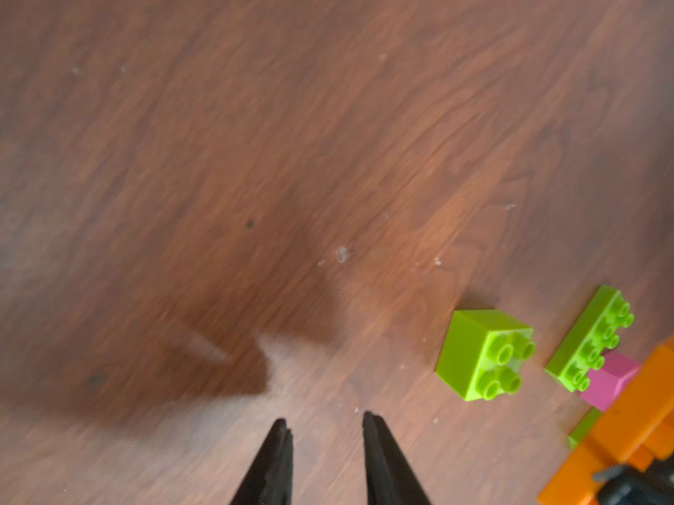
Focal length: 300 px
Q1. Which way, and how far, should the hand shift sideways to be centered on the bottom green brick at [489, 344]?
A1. Right by 6.7 centimeters.

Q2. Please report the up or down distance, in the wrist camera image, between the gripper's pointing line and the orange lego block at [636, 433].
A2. Down by 1.3 centimeters.

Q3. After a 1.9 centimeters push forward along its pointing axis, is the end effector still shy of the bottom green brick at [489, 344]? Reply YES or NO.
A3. YES.

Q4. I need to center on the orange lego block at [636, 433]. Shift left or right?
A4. Right.

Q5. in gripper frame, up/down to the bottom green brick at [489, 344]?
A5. Up by 0.1 centimeters.

